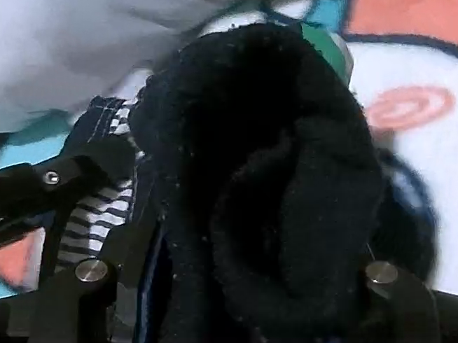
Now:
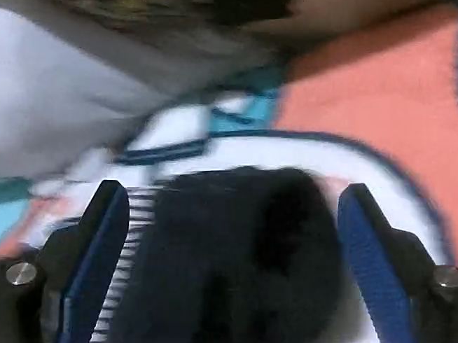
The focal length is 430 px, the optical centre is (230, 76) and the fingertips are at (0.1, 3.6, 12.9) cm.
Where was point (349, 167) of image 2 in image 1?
[448, 74]
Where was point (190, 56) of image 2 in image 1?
out of view
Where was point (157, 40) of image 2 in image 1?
out of view
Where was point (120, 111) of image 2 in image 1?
[166, 24]
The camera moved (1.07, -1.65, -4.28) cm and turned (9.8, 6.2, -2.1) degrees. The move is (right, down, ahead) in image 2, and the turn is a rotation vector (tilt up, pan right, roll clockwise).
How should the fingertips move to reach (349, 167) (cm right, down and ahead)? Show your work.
Same point in image 1: (448, 74)
Lens distortion: too large to triangulate
Estimated depth ~ 22.3 cm
Right of the camera ~ 6.5 cm
Down from the camera ~ 5.0 cm
From the fingertips = (right, down, depth) - fingertips = (6.5, 5.0, 22.3) - (0.1, 3.6, 12.9) = (6.4, 1.4, 9.4) cm
Between the fingers? no
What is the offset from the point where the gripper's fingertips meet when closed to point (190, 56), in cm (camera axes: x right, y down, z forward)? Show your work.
Same point in image 1: out of view, so can't triangulate
Estimated depth ~ 34.7 cm
Right of the camera = (x - centre x) * depth / focal length = (190 - 230) * 34.7 / 430 = -3.2 cm
Down from the camera = (y - centre y) * depth / focal length = (56 - 76) * 34.7 / 430 = -1.6 cm
From the fingertips = (right, down, depth) - fingertips = (-3.2, -1.6, 34.7) - (0.1, 3.6, 12.9) = (-3.3, -5.2, 21.8) cm
Between the fingers? no
